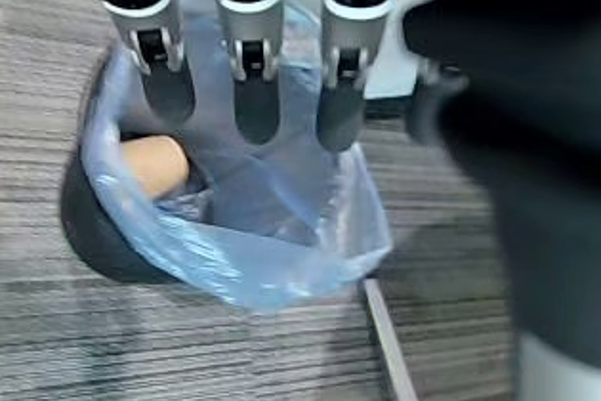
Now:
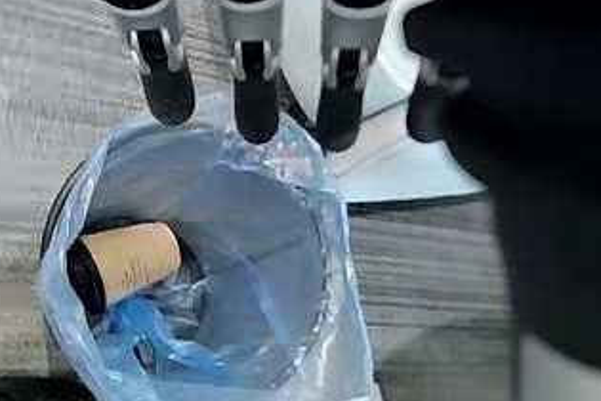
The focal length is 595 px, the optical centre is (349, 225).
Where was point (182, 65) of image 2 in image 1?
on the gripper
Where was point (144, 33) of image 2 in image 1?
on the gripper
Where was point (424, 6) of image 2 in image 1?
on the gripper
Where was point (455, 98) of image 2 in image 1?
on the gripper
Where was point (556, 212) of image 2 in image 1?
on the gripper
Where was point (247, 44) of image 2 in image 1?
on the gripper
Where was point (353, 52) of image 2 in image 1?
on the gripper
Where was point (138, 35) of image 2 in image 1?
on the gripper
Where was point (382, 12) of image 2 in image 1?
on the gripper
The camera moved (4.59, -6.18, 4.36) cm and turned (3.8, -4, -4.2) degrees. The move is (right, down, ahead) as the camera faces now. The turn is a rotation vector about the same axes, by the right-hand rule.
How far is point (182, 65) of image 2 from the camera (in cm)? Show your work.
In image 1: it moves with the camera, so can't triangulate
Estimated depth ≈ 16.7 cm
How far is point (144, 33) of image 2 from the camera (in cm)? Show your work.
In image 1: it moves with the camera, so can't triangulate
Estimated depth ≈ 14.8 cm
